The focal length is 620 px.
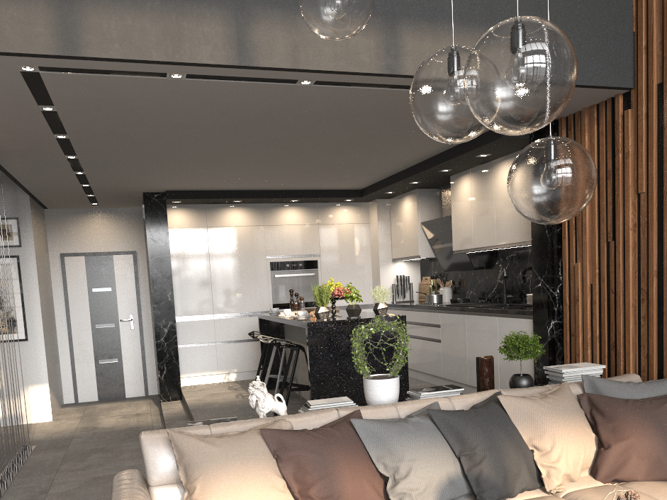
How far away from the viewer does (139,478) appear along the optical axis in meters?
2.81

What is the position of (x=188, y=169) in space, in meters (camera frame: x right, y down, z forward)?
(-1.42, -0.77, 6.31)

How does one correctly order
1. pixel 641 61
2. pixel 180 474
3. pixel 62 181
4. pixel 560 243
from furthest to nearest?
pixel 62 181 > pixel 560 243 > pixel 641 61 > pixel 180 474

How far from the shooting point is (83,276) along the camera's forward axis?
858 cm

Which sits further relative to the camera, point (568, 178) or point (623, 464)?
point (623, 464)

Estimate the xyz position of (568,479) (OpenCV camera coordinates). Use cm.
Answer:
(120, 116, 300)

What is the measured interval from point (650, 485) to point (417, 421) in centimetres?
119

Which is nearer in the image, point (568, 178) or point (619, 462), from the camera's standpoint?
point (568, 178)

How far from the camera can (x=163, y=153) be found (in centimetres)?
552

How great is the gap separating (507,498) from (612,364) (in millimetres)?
1974

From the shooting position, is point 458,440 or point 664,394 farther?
point 664,394

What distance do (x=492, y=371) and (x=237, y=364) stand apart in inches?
194

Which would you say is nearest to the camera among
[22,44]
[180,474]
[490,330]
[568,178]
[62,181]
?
[568,178]

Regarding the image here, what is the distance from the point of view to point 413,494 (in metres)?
2.68

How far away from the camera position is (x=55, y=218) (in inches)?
337

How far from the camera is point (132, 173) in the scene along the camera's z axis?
6378 millimetres

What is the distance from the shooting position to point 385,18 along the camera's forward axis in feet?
12.4

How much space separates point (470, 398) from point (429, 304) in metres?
3.84

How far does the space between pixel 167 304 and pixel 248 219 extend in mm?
1549

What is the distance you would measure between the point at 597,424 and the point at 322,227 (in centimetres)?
568

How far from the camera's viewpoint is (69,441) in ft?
20.2

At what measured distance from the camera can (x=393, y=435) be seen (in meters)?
2.86

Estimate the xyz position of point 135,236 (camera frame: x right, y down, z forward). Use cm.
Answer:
(-277, -18, 883)
